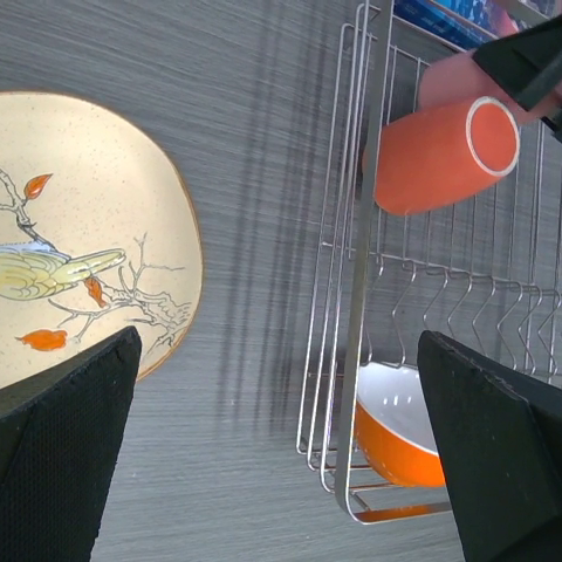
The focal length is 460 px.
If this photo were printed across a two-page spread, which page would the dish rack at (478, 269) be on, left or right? right
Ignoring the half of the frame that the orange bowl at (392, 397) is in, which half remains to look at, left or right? left
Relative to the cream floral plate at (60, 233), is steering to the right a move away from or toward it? away from
